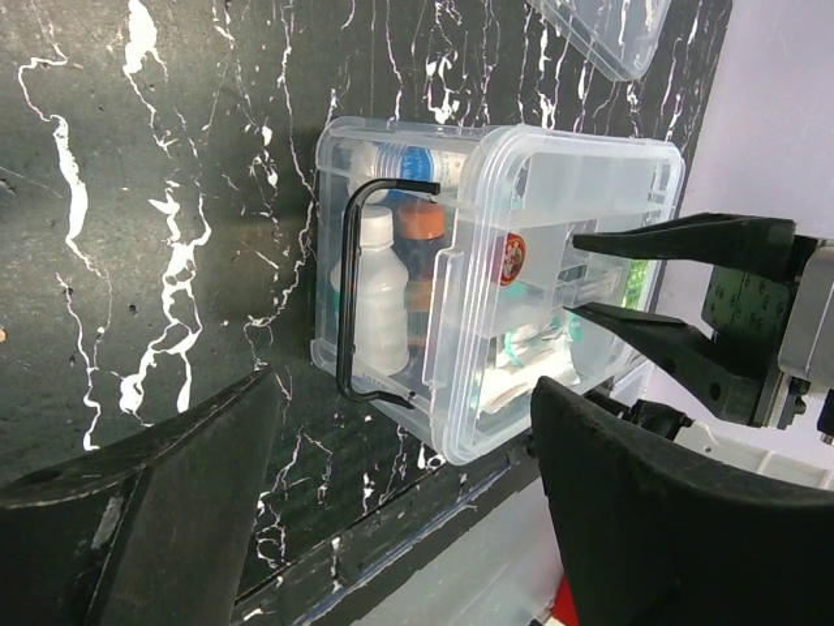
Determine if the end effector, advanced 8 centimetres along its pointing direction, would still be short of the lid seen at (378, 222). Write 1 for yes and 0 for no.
1
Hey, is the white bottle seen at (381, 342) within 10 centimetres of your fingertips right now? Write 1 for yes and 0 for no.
0
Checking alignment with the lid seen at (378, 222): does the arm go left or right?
left
